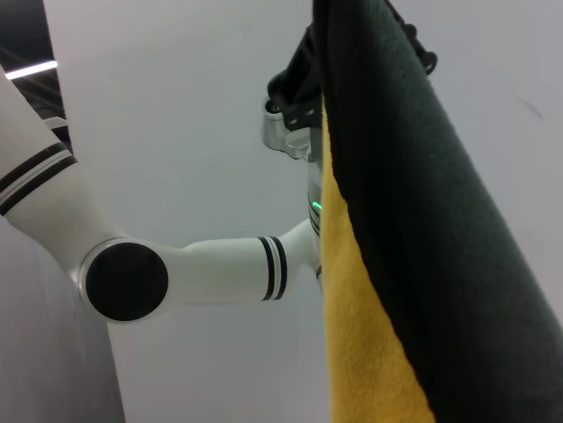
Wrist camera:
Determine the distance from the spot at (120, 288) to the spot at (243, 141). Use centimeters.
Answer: Roughly 35.9 cm.
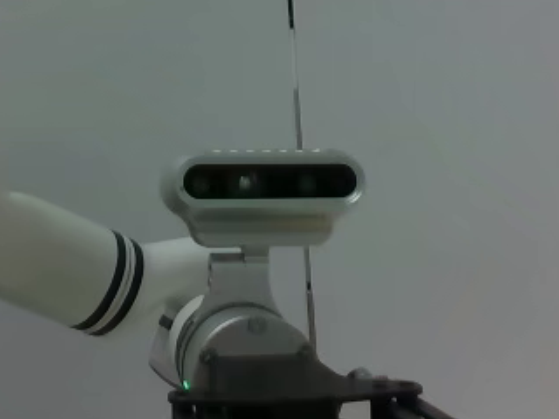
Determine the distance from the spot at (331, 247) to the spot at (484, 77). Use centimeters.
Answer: Roughly 16.9 cm.
